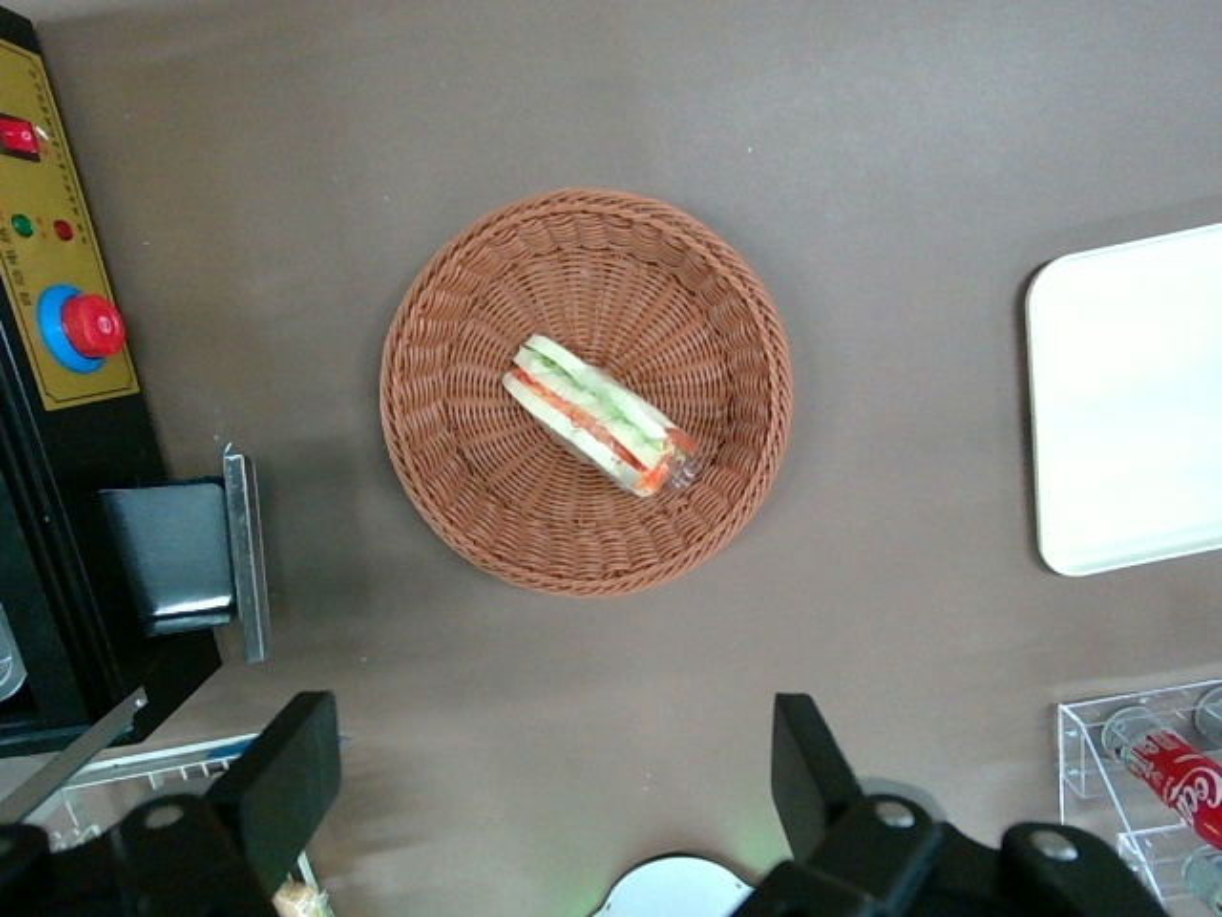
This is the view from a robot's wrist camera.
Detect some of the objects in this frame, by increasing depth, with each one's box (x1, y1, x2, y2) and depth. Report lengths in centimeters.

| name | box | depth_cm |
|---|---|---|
| wrapped sandwich | [502, 334, 697, 497] | 49.7 |
| brown wicker basket | [380, 189, 792, 596] | 54.7 |
| white rectangular tray | [1027, 224, 1222, 575] | 57.6 |
| red soda bottle | [1102, 707, 1222, 848] | 65.4 |
| white wire basket | [27, 734, 325, 900] | 67.3 |

